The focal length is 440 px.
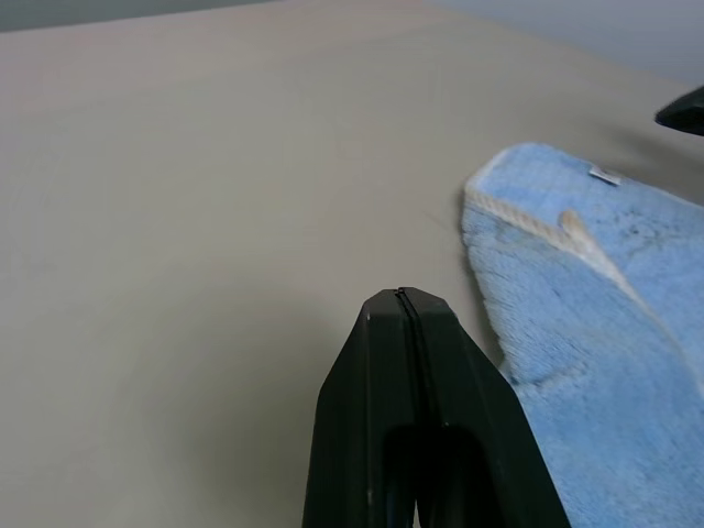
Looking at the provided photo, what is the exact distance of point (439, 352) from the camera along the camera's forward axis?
0.068m

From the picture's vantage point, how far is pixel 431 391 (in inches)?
2.49

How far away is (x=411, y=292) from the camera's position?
0.087 m

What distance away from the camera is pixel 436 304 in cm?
7.9

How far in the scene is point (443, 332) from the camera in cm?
7.2

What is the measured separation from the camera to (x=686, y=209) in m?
0.296

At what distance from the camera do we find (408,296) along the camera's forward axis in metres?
0.084

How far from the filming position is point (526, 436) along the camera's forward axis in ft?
0.199

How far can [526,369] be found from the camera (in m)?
0.170
